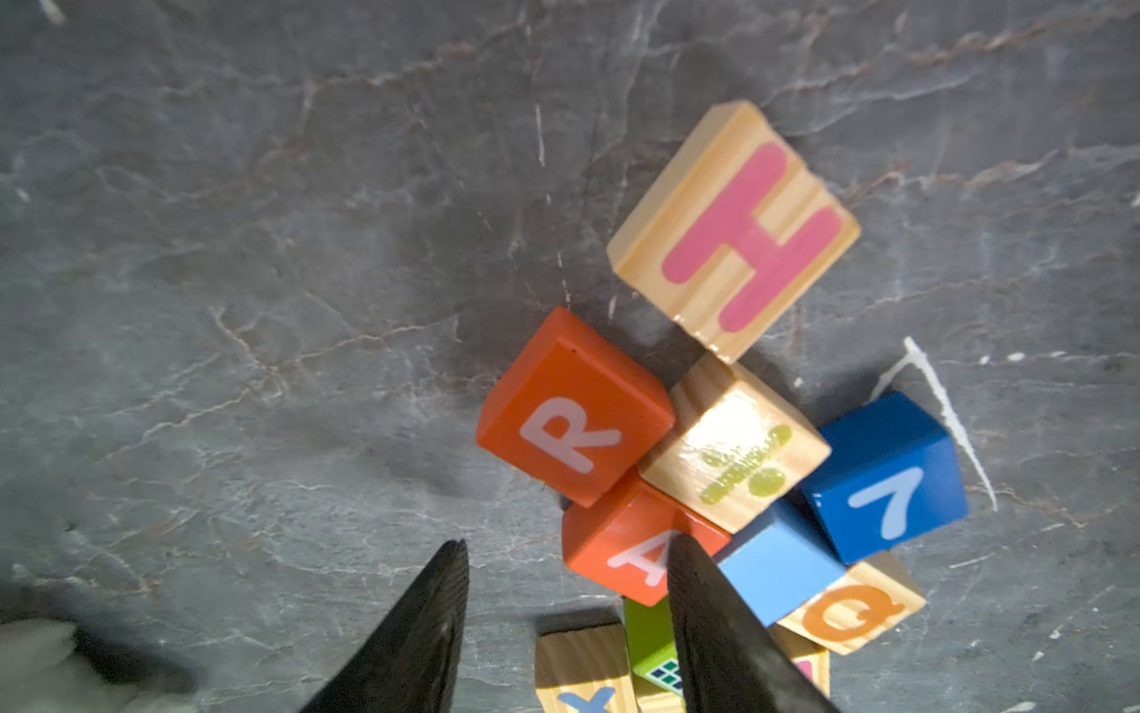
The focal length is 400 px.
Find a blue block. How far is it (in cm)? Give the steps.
Position in the image: (884, 491)
Edge pixels: (850, 413), (913, 538)
Size in the image = sqrt((913 - 850)**2 + (538 - 413)**2) = 140 px
Physical size ~ 3.2 cm
Distance = focal length * physical size / size in the image = 400 * 3.2 / 140 = 9.1 cm
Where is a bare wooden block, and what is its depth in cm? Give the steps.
Position in the image: (742, 447)
Edge pixels: (673, 405), (782, 494)
Size in the image = sqrt((782 - 673)**2 + (494 - 405)**2) = 141 px
Physical size ~ 3.1 cm
Distance = focal length * physical size / size in the image = 400 * 3.1 / 141 = 8.8 cm
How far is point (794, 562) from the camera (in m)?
0.10
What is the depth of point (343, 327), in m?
0.09
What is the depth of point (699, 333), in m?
0.07
